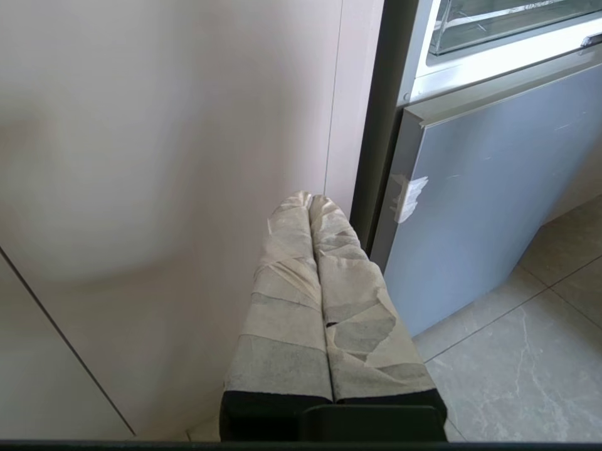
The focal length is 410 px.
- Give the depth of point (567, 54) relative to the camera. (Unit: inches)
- 31.1 inches from the camera.
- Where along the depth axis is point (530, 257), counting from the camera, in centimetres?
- About 147.0 centimetres.
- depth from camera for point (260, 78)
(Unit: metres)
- Close to 0.461 metres.
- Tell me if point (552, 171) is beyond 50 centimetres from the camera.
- Yep.
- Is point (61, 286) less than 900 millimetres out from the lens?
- Yep.
